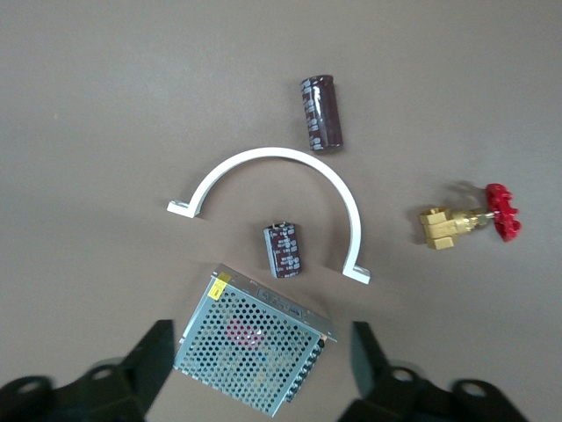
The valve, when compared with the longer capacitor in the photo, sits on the right.
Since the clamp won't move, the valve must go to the left in the image to meet it.
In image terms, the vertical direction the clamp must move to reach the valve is down.
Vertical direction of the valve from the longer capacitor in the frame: down
